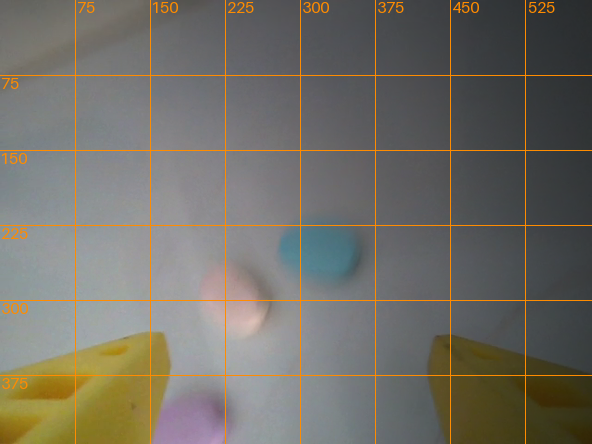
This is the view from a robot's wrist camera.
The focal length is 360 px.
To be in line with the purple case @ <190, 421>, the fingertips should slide 3.3 inches to the left.
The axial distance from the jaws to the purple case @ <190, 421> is 4.5 inches.
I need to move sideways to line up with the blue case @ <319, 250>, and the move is 0.6 inches to the right.
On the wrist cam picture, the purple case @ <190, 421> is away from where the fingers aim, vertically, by 7.7 inches down.
